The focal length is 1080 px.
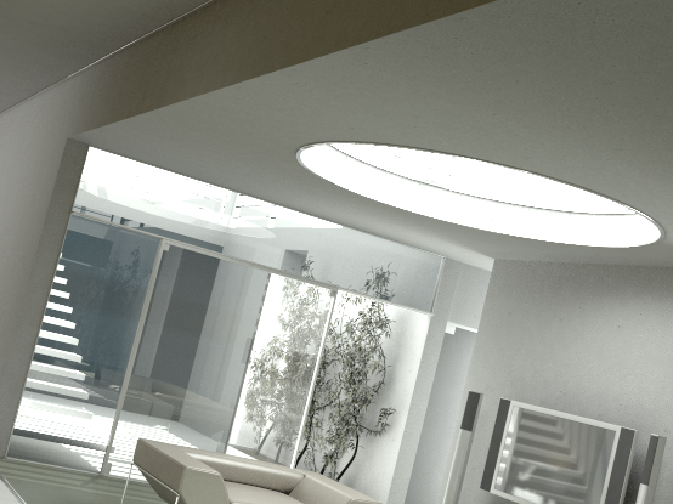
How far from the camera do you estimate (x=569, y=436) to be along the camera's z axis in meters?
8.17

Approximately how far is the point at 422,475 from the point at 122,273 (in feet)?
12.5

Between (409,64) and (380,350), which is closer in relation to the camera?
(409,64)

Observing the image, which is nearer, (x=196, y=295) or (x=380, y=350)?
(x=196, y=295)

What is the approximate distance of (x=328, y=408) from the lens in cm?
1201

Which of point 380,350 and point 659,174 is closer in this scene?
point 659,174

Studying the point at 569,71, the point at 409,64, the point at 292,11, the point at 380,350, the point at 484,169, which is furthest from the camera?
the point at 380,350

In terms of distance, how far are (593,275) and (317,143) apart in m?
3.17

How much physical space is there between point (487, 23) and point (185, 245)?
19.6 ft

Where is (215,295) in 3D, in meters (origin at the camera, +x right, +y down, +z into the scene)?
(-1.08, 0.39, 9.60)

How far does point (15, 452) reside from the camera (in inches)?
349

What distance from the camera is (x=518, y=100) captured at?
15.3ft

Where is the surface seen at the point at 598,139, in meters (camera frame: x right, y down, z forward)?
(1.20, -0.52, 4.97)

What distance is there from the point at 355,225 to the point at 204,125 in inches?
129

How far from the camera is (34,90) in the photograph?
10591 mm

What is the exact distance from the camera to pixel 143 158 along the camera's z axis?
911 centimetres

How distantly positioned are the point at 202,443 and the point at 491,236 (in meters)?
3.19

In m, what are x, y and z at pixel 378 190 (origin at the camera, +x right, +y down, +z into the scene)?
(0.32, -0.47, 8.24)

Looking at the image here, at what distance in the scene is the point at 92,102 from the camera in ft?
27.9

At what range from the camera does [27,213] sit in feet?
31.7

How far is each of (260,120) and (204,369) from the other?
373cm

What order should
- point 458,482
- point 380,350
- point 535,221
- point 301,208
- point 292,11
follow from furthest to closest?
point 380,350
point 301,208
point 458,482
point 535,221
point 292,11

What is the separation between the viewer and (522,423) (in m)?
8.67
